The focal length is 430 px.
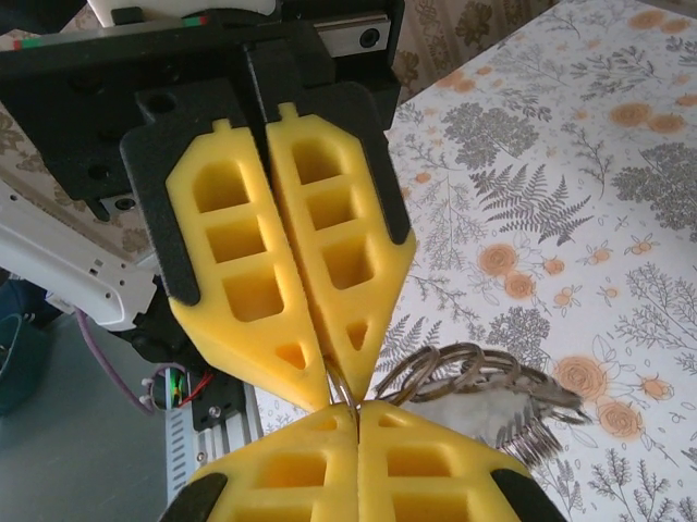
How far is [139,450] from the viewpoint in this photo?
0.539 m

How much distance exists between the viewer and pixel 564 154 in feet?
1.647

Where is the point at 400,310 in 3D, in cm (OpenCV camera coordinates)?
(5.5, 5.6, 48.3)

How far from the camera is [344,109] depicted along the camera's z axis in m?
0.096

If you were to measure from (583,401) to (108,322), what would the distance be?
45.3 centimetres

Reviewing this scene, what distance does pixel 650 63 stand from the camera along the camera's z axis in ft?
1.711

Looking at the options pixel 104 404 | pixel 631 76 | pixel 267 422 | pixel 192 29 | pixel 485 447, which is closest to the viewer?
pixel 485 447

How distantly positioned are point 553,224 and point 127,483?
58.9cm

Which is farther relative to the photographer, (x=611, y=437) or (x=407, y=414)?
(x=611, y=437)

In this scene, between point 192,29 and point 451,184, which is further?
point 451,184

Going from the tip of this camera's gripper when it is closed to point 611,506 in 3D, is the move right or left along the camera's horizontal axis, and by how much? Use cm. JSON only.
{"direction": "right", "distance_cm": 19.0}

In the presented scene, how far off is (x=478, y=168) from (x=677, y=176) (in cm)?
21.1

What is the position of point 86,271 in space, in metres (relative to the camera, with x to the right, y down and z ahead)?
(-0.253, 0.010, 0.403)

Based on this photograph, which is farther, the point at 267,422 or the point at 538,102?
the point at 538,102

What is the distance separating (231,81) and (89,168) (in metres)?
0.045

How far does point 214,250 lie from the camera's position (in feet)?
0.289

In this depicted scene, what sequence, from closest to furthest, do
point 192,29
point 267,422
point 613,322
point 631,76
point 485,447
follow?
point 485,447 → point 192,29 → point 613,322 → point 267,422 → point 631,76

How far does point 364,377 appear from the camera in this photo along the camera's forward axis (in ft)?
0.290

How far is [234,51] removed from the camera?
0.096 metres

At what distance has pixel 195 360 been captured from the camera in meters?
0.521

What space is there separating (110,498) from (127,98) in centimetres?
59.0

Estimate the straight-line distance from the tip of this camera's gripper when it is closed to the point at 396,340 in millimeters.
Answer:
377

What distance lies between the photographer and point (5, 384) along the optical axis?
0.672 metres

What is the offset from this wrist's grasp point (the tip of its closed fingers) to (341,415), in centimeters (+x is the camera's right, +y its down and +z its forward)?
(-0.3, -0.5, -1.1)

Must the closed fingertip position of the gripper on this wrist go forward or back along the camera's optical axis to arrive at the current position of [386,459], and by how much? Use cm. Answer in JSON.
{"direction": "back", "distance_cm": 2.5}

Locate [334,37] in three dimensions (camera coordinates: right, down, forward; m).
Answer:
(-0.005, -0.061, 0.115)
